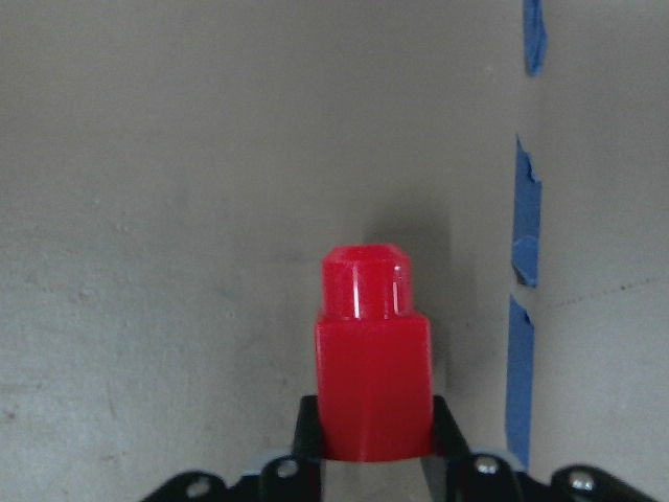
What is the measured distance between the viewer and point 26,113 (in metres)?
0.164

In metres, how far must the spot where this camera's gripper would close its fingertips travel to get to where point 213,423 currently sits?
0.058

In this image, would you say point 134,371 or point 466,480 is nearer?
point 466,480

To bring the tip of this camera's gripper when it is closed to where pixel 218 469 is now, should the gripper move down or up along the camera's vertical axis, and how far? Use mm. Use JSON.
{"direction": "down", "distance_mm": 21}

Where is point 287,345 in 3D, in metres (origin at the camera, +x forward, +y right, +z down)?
(0.175, -0.018, 0.034)

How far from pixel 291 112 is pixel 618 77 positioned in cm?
12.1

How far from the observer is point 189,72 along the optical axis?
0.549 ft

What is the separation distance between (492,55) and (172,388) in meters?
0.165

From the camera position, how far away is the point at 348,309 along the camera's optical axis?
0.450ft

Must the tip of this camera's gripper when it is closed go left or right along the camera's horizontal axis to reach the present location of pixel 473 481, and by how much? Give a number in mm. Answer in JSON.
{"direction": "right", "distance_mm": 18}

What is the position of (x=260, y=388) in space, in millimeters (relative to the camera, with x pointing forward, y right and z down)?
(176, -27, 50)

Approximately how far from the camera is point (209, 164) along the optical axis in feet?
0.557

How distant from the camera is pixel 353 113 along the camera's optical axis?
6.79 inches

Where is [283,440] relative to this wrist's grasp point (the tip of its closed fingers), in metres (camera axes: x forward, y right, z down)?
(0.017, -0.031, 0.011)

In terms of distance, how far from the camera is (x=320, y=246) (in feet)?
0.572

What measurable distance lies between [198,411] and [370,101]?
126 millimetres

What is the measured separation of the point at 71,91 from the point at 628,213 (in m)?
0.205

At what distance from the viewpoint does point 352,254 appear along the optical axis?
0.141 metres

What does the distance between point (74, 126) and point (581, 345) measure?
19.9 cm

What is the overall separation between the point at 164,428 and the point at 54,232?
0.078 metres

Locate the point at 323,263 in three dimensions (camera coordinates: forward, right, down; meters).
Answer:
(0.145, -0.004, 0.004)

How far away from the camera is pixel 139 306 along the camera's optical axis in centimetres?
17.1

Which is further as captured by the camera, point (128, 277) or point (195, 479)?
point (128, 277)

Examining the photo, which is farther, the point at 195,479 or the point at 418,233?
the point at 418,233

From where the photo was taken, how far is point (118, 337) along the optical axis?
0.560ft
